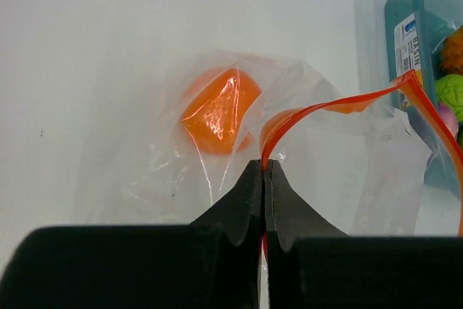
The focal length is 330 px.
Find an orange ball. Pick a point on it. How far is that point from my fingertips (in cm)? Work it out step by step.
Where the fingertips would meet: at (263, 169), depth ≈ 14.9 cm
Orange ball: at (211, 119), depth ≈ 33.5 cm
Forward = object depth - fingertip depth = 33.5 - 14.9 = 18.6 cm
Right of the fingertips ≈ -5.2 cm
Down from the fingertips ≈ -2.6 cm
Total distance = √(forward² + right² + down²) = √(18.6² + (-5.2)² + (-2.6)²) = 19.5 cm
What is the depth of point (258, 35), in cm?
39.9
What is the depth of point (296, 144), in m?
0.384
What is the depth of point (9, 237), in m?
0.248
